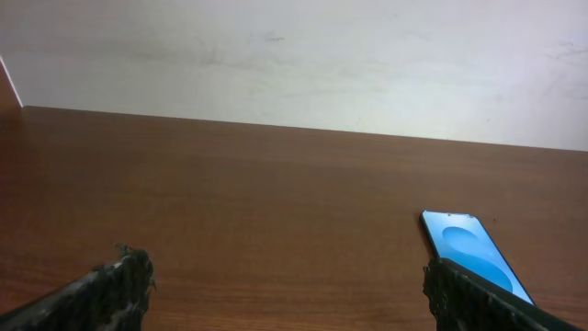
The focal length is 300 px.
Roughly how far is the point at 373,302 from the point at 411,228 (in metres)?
0.13

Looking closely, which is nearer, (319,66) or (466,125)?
(319,66)

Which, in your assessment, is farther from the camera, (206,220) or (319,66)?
(319,66)

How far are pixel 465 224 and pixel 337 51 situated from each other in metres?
0.36

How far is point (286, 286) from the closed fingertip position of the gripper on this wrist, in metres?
0.21

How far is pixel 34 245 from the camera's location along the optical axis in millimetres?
310

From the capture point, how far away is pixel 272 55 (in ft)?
1.84

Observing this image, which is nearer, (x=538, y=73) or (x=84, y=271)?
(x=84, y=271)

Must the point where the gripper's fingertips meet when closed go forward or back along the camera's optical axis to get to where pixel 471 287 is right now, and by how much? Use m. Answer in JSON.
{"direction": "back", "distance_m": 0.018}

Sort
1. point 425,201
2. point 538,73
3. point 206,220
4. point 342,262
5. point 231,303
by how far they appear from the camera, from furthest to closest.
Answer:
point 538,73 > point 425,201 > point 206,220 > point 342,262 > point 231,303

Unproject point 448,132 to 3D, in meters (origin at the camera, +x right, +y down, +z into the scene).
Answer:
(0.326, -0.071, 0.628)

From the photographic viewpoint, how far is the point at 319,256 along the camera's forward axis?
327 millimetres

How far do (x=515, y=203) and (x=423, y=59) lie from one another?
295 mm

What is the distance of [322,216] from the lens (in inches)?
15.21

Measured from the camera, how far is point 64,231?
1.081ft

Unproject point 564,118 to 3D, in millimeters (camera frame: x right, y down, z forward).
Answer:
(554, -99, 605)

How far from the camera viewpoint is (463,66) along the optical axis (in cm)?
56.0

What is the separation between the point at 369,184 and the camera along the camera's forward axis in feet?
1.52

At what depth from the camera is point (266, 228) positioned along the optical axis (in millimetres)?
360

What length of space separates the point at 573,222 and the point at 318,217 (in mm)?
366

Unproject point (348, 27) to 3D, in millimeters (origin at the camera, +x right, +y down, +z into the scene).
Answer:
(97, -249, 532)

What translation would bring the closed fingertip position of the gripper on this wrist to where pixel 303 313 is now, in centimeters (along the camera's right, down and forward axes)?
(0.9, 9.9, 17.2)

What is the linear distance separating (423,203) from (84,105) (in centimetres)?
67.5

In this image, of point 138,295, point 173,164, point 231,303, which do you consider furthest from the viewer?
point 173,164

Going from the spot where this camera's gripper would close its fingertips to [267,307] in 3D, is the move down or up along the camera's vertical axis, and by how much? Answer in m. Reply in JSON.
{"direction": "down", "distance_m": 0.094}

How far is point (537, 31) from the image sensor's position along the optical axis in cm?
52.8

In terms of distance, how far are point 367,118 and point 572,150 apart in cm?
45.8
